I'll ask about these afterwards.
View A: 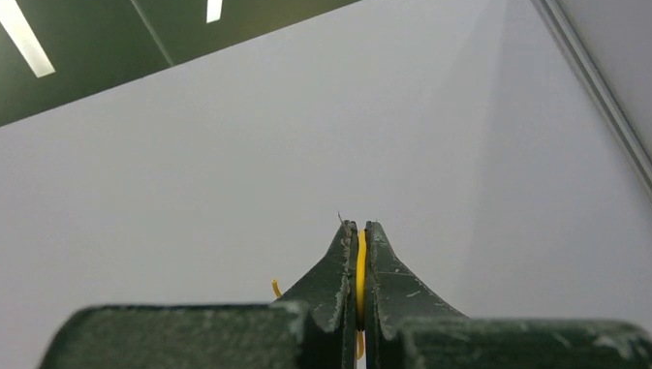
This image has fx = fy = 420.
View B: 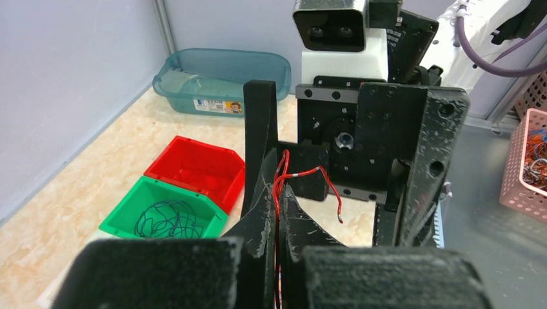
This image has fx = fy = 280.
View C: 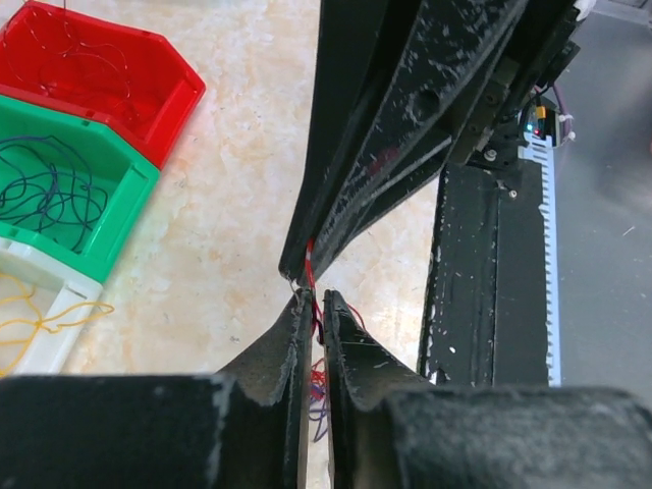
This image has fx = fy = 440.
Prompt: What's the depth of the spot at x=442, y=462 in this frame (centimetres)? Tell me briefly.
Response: Looks like 3.0 centimeters.

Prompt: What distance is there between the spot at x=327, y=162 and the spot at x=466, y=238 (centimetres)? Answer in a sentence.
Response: The distance is about 35.9 centimeters.

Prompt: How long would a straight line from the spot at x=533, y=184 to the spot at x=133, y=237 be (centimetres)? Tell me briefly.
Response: Around 43.6 centimeters.

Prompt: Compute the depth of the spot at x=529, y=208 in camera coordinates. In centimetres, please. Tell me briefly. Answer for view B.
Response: Around 56.7 centimeters.

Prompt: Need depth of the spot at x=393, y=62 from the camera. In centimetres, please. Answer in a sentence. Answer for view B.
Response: It's 22.6 centimeters away.

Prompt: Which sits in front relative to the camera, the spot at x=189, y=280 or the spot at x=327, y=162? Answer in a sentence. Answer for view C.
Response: The nearer one is the spot at x=327, y=162.

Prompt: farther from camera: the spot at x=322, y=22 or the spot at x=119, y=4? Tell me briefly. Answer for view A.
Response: The spot at x=119, y=4.

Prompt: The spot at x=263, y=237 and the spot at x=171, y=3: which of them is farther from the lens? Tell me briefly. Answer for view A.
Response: Looks like the spot at x=171, y=3.

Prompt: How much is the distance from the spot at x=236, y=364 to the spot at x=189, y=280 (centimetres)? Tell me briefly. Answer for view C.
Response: Straight line: 33.7 centimeters.

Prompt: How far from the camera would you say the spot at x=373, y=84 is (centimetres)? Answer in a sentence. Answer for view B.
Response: It's about 16.8 centimeters away.

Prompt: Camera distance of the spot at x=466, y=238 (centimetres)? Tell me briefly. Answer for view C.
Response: Roughly 46.6 centimeters.

